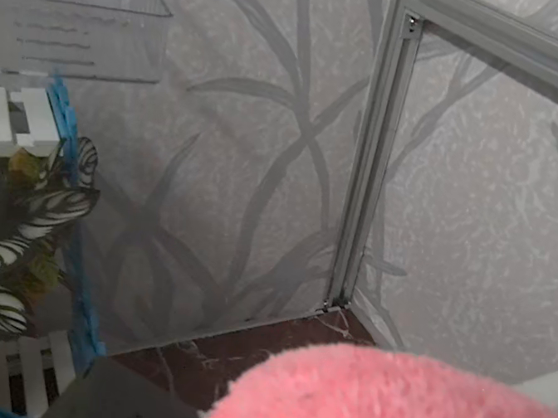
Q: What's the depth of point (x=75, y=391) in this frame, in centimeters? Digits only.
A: 11.0
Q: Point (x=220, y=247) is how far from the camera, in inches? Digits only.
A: 28.8
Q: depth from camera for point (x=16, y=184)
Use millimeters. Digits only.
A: 404
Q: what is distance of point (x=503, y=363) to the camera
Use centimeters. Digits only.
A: 59.2
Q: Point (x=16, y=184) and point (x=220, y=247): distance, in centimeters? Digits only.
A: 35.0
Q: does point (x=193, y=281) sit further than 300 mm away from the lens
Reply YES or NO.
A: YES
